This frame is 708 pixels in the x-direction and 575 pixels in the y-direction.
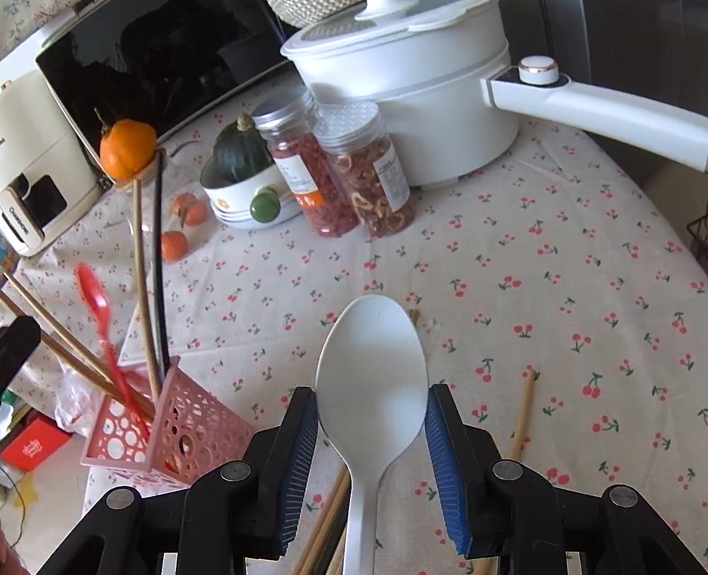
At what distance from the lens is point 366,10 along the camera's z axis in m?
0.331

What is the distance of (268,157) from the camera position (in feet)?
1.393

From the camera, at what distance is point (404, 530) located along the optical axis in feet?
0.666

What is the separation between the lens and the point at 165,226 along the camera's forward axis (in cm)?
49.2

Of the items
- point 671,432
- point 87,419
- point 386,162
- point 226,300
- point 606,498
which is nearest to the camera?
point 606,498

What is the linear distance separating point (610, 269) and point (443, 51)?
8.88 inches

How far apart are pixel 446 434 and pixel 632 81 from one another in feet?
2.275

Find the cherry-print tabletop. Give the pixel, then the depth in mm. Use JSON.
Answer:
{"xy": [582, 274], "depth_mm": 270}

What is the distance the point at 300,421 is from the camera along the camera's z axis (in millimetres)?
103

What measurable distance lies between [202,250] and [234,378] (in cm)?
22.4

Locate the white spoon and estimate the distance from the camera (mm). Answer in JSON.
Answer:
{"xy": [371, 385], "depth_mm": 118}

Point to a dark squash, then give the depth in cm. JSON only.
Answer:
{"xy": [239, 163], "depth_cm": 42.1}

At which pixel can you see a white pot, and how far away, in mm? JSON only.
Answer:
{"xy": [413, 79], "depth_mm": 298}

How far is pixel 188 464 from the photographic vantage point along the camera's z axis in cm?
21.0

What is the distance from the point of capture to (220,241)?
0.484 m

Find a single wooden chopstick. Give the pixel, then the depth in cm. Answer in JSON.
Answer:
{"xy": [521, 421], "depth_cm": 22.0}

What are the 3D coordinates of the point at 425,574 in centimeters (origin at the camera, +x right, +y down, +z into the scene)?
(3.9, 16.6, 17.9)

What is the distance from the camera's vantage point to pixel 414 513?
0.209 metres

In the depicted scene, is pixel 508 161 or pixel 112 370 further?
pixel 508 161

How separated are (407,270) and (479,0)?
0.831ft

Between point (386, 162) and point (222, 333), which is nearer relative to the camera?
point (386, 162)

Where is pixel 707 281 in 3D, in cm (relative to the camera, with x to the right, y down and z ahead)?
(28.0, -0.6, 21.6)
